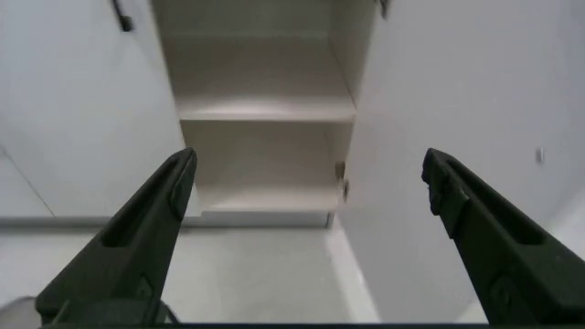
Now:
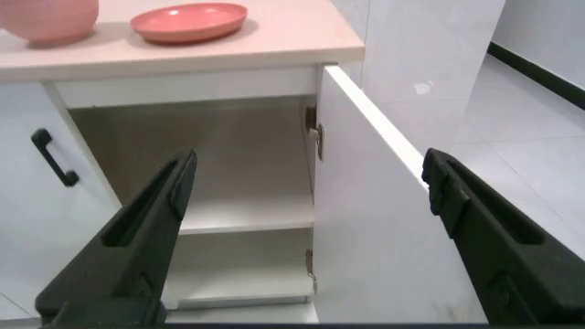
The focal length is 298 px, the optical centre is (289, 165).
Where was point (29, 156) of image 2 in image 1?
out of view
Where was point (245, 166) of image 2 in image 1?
[279, 73]
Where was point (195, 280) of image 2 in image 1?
[219, 193]
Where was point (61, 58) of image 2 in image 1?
out of view
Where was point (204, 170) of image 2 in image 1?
[238, 74]
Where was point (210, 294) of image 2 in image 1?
[236, 205]
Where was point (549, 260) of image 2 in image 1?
on the gripper
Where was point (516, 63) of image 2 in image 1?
hidden
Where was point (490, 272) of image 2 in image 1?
on the gripper
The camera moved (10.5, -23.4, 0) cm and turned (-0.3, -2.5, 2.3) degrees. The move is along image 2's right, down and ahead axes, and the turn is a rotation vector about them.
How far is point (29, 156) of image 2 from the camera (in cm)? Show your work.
Match in image 1: out of view, so can't triangulate
Depth by eye ≈ 45.2 cm
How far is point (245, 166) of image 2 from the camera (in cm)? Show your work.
Match in image 1: (279, 73)
Lens distortion: small
With the camera's turn undone = (279, 73) rotated by (0.3, 2.5, -2.3) degrees = (288, 72)
Shift in y = 72 − 166 = -94 px
Pixels from centre = 72 − 165 = -93 px
Depth = (focal length × move down − pixels from centre × move ahead) / shift = (298 × (-23.4) − (-93) × 0) / (-94) = (-6973.2 − 0) / (-94) = -6973.2 / (-94) = 74.2 cm
